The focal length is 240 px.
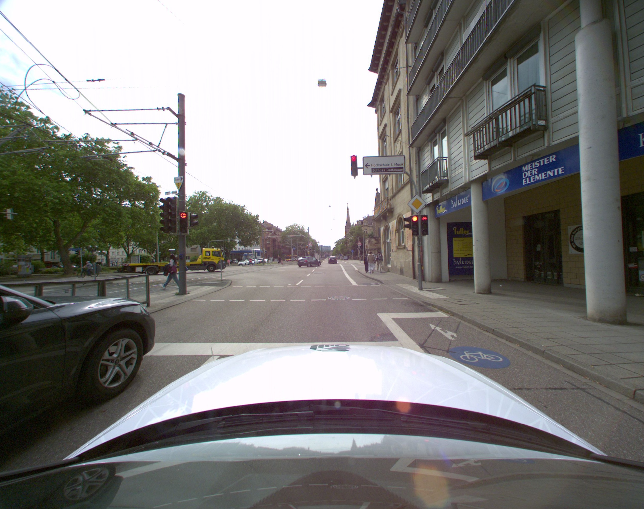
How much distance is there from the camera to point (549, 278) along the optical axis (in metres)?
10.3

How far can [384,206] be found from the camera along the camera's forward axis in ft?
59.0

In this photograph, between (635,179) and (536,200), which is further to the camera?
(536,200)

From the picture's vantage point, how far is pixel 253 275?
20.4m

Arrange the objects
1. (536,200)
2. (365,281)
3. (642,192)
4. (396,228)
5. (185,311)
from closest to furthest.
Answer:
(185,311) < (642,192) < (536,200) < (365,281) < (396,228)

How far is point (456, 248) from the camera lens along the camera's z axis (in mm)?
12238

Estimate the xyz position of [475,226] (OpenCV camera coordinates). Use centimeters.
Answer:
(524, -94, 848)

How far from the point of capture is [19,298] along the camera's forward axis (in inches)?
72.1

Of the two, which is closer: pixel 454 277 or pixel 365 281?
pixel 454 277

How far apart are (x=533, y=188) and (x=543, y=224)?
9.61 ft

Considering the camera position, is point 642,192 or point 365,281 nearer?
point 642,192

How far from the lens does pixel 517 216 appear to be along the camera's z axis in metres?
11.4

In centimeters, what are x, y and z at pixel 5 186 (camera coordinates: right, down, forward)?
(-2949, -605, 2211)

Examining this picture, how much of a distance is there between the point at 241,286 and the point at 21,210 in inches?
1158

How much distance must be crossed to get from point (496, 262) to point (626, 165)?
19.2 feet

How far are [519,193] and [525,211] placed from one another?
3.01 ft

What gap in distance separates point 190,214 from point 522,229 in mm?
14567

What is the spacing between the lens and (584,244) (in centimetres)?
486

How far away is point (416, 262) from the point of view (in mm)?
13145

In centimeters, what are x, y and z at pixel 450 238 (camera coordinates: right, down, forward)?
(630, -70, 1225)

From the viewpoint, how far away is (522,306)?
600cm

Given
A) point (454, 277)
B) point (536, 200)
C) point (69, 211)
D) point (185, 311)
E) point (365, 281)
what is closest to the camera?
point (185, 311)

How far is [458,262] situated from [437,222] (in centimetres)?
230
